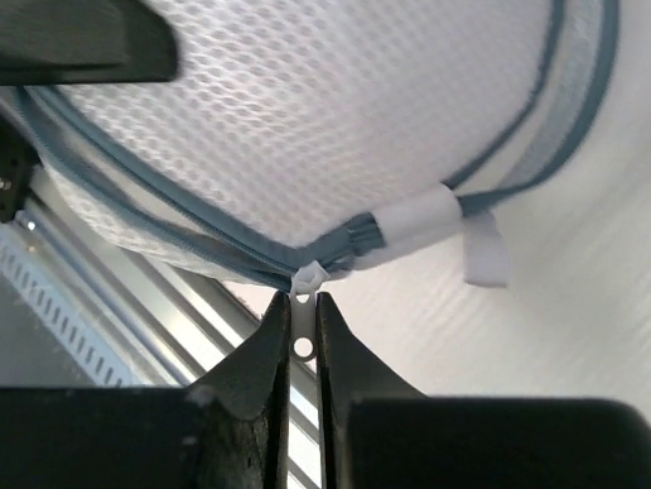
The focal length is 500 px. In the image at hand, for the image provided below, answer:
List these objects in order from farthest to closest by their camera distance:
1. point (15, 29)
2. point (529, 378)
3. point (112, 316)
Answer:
point (112, 316)
point (529, 378)
point (15, 29)

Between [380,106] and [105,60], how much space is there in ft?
0.23

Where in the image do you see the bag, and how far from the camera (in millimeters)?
[326, 78], 132 millimeters

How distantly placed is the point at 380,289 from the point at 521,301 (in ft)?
0.21

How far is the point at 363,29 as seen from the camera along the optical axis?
129 millimetres

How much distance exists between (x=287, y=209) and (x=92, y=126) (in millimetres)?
57

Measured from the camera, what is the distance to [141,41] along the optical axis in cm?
11.9

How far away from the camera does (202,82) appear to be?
13.1cm

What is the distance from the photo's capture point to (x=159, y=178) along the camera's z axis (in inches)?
5.32

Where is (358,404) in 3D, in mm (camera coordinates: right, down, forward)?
(2, 11, 34)

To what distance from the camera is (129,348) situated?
33.7 cm

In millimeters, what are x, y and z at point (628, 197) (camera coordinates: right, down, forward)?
(113, -17, 185)

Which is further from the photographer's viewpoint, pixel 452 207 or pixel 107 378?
pixel 107 378

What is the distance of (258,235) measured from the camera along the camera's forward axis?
145 millimetres

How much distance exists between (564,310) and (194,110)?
16.3 cm

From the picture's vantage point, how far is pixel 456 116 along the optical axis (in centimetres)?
14.8

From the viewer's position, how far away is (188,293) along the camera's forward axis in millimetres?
303

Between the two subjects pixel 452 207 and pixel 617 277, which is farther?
pixel 617 277
